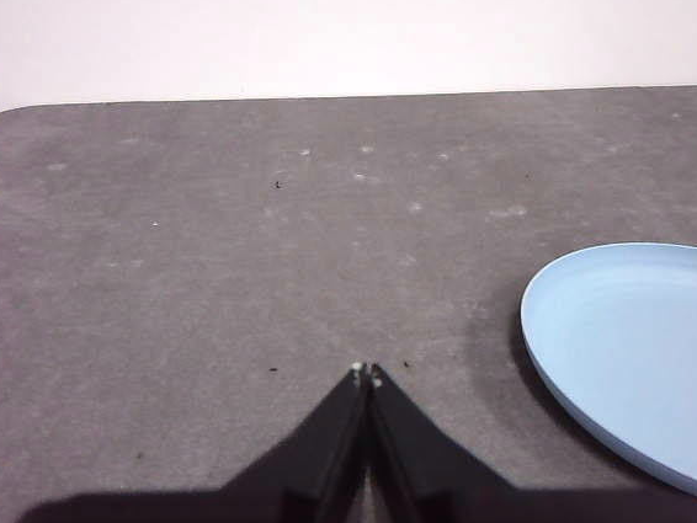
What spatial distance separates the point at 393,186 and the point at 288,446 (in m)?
0.419

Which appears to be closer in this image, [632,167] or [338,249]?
[338,249]

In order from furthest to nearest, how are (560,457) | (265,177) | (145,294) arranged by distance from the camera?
(265,177), (145,294), (560,457)

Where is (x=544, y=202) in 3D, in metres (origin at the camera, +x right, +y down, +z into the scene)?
(0.166, -0.050, 0.469)

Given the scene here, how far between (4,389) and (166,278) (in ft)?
0.373

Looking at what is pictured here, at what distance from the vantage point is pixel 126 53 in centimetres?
68.0

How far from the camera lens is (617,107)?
27.09 inches

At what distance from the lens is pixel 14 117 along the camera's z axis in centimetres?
65.7

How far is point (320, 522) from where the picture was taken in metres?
0.075

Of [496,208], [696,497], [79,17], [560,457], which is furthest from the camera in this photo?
[79,17]

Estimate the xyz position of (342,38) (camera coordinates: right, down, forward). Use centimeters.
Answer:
(-0.7, -27.3, 69.3)

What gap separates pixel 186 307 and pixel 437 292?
0.518 ft

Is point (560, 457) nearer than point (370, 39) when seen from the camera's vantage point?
Yes

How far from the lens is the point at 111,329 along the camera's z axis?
330 mm

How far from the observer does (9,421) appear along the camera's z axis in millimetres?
272

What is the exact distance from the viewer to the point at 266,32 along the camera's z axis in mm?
681

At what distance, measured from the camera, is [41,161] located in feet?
1.785

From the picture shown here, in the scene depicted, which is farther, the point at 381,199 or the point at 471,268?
the point at 381,199

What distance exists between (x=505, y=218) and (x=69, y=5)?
54.7cm

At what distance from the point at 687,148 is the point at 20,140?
2.262 ft

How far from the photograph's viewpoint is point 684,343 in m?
0.307

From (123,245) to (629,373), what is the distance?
34.0cm

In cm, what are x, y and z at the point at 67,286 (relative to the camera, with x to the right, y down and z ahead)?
(-18.1, 1.6, 36.8)
